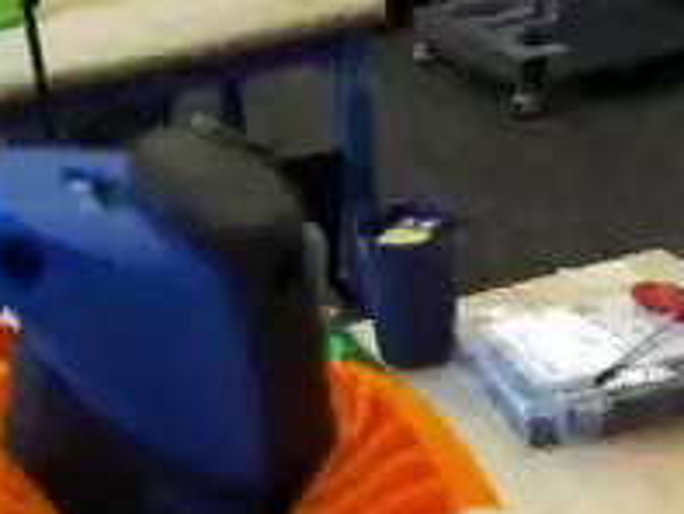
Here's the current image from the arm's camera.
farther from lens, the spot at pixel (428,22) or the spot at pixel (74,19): the spot at pixel (428,22)
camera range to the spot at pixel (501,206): 11.1ft
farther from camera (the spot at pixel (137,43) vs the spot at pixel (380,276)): the spot at pixel (137,43)
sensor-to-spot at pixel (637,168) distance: 11.6ft
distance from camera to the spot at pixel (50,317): 0.4ft
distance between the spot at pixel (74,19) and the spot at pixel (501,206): 4.6ft
